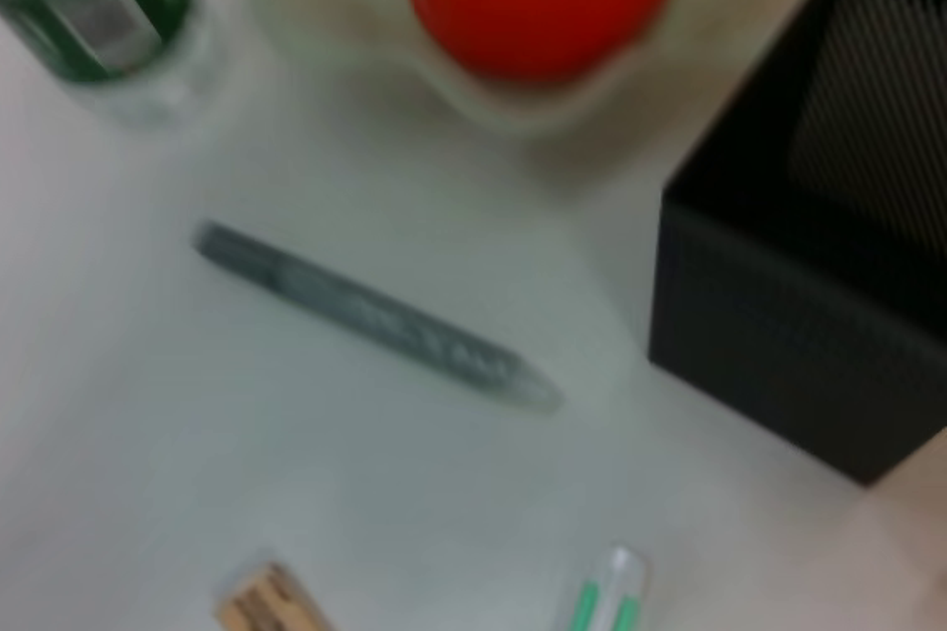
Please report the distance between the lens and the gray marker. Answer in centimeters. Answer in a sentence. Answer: From the viewpoint of this photo, the gray marker is 30.5 centimeters away.
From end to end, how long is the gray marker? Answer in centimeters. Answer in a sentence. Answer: Measured end to end, the gray marker is approximately 12.8 centimeters.
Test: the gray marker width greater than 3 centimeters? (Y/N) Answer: N
